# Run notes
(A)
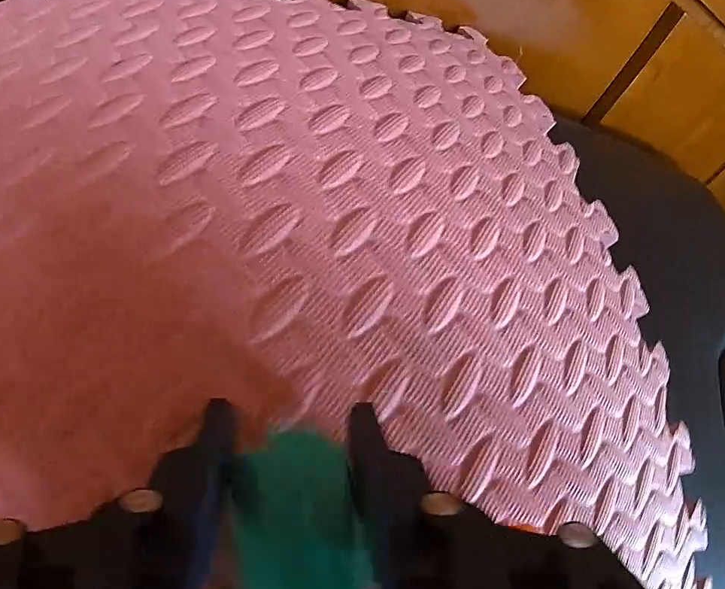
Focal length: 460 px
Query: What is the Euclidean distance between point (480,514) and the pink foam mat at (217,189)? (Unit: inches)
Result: I'd say 5.4 in.
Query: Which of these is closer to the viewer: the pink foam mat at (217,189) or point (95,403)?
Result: Point (95,403), by the look of it.
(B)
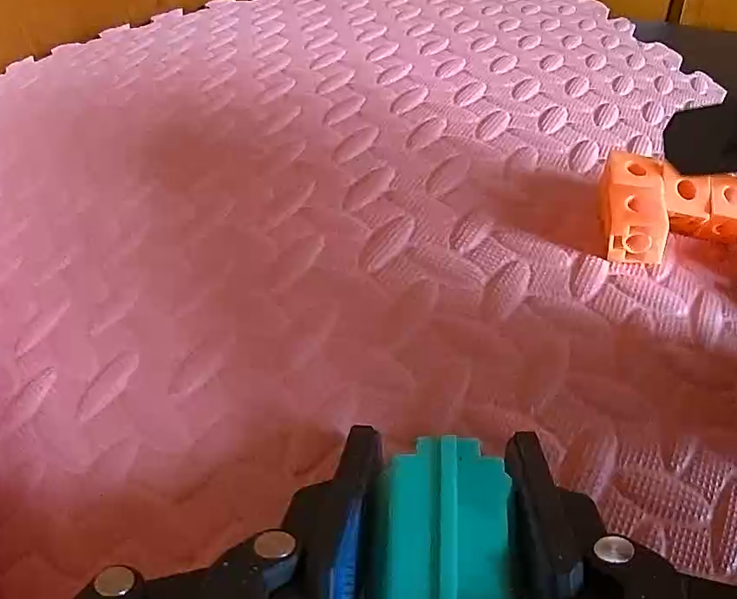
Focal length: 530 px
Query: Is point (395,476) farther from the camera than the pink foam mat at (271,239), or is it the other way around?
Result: The pink foam mat at (271,239) lies farther out.
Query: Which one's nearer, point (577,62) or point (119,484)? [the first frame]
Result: Point (119,484), I think.
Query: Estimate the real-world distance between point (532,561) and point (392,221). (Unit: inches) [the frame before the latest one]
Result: About 5.4 in.
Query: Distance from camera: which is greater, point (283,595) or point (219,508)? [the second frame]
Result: My answer is point (219,508).
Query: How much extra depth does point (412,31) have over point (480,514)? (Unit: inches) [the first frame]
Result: Approximately 7.8 in.
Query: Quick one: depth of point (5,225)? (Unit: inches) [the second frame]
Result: About 7.9 in from the camera.
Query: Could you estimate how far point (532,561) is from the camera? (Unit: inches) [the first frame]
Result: 2.7 in, roughly.
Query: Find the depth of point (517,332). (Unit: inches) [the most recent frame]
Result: About 6.0 in from the camera.
